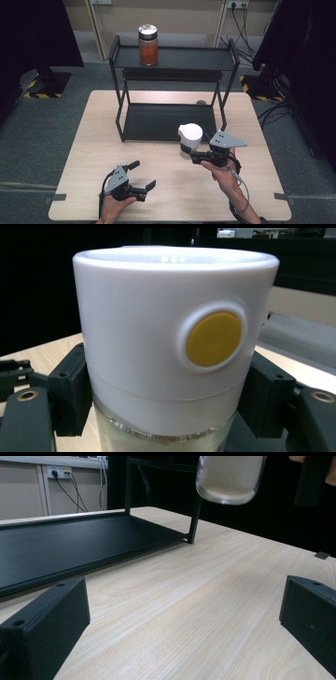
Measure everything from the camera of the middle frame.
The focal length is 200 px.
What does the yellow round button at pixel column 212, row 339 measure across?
~0.016 m
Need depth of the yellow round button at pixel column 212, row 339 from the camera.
~0.053 m
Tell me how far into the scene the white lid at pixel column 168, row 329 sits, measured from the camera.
~0.050 m
